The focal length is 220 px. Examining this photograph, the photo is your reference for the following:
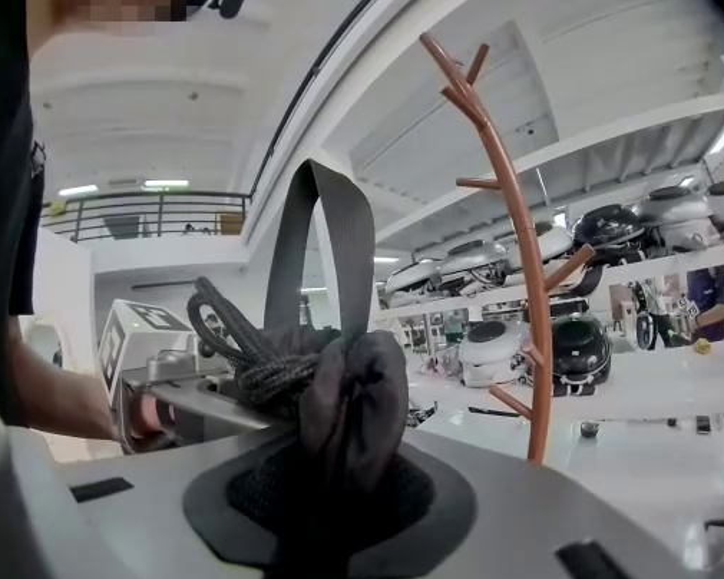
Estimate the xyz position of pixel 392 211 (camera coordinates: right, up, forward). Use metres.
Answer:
(0.492, 1.250, 3.448)

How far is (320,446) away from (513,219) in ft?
1.455

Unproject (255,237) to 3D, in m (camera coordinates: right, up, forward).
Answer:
(-1.690, 0.880, 3.245)

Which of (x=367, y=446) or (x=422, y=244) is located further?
(x=422, y=244)

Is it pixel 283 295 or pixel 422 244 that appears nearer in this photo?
pixel 283 295

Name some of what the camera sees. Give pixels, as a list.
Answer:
- dark braided cord [247,353]

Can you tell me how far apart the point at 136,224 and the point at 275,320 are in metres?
5.022

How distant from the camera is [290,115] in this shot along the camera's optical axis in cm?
253.3

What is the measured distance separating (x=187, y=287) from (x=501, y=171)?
5.324m

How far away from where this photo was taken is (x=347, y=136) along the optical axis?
1.574 metres

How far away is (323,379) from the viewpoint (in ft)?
0.277

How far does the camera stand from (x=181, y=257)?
120.16 inches

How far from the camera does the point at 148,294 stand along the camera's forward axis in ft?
10.753

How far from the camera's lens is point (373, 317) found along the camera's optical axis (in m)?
1.374

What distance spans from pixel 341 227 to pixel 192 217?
486.4cm

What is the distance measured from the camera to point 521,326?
3.399ft

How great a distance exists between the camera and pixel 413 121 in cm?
183.1

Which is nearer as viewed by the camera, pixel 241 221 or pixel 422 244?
pixel 422 244
